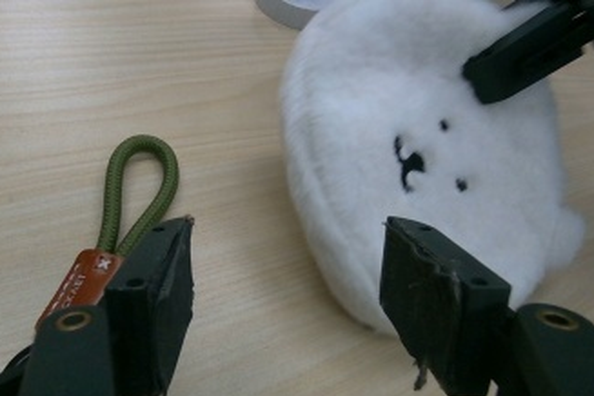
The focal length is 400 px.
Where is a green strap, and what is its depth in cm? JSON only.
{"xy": [138, 144], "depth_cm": 17.8}
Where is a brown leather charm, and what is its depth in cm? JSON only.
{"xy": [93, 267], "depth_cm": 13.7}
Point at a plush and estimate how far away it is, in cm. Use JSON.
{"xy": [402, 149], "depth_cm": 16.1}
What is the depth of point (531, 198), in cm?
17.5
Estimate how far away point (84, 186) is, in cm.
16.6
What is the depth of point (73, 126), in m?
0.181
